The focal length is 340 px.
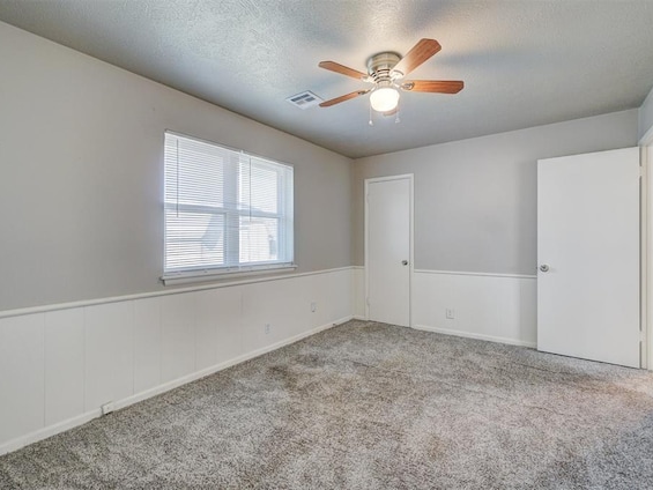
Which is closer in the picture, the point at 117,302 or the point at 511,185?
the point at 117,302

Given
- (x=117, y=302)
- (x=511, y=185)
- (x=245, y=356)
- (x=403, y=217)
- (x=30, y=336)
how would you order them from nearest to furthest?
1. (x=30, y=336)
2. (x=117, y=302)
3. (x=245, y=356)
4. (x=511, y=185)
5. (x=403, y=217)

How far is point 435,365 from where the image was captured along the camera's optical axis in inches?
130

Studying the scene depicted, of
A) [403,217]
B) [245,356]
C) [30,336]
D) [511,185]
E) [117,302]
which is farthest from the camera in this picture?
[403,217]

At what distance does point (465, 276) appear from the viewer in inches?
170

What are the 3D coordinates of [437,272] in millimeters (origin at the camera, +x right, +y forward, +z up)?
(1430, 4493, -353)

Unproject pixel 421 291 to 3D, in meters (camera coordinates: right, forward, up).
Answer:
(1.25, 4.60, -0.62)

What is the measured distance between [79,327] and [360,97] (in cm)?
277

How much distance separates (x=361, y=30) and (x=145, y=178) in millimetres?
1837

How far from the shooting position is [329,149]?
15.2 feet

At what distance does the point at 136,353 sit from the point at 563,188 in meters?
4.18

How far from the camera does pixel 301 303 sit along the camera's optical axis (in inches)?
163

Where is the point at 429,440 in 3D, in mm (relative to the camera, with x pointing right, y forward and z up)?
(609, 2063, -1169)

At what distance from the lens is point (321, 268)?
4525mm

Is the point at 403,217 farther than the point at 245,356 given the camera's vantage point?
Yes

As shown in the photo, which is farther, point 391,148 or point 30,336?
point 391,148

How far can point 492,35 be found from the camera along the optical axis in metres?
2.10

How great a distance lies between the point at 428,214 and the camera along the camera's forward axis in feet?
15.0

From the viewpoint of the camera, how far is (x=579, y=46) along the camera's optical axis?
2255 mm

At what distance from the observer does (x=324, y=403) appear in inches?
98.5

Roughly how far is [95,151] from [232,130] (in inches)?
51.0

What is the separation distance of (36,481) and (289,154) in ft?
11.1

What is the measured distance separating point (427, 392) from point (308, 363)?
3.74 feet
